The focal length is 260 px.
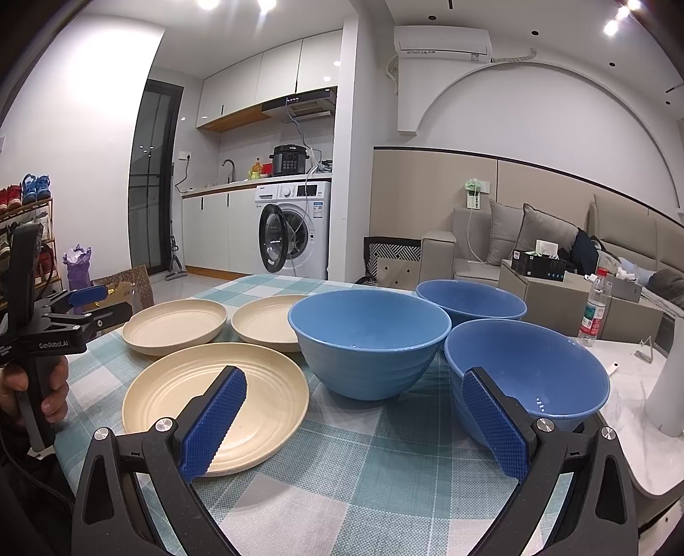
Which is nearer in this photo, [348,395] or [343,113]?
[348,395]

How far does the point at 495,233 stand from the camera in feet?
5.249

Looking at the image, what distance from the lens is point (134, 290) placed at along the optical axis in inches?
51.64

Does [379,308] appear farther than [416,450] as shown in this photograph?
Yes

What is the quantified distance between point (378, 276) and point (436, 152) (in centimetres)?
118.4

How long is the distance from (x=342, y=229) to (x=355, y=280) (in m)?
0.480

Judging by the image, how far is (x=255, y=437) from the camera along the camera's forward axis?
0.192 meters

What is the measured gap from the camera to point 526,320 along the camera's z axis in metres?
0.697

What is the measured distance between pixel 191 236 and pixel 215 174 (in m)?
0.867

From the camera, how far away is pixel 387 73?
1.712 meters

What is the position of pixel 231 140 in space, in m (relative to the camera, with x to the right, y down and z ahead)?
(-1.430, -1.823, 2.427)

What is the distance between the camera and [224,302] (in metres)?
0.515

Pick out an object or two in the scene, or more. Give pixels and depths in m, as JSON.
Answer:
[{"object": "bowls", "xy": [370, 338], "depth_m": 0.334}, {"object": "counter", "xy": [364, 471], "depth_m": 0.176}]

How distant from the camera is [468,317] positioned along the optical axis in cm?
28.0

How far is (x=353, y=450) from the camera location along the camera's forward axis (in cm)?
19.9

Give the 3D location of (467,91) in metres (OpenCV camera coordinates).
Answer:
(0.970, -1.756, 1.573)

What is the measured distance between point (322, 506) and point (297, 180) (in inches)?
75.64

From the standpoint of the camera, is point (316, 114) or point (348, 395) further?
point (316, 114)
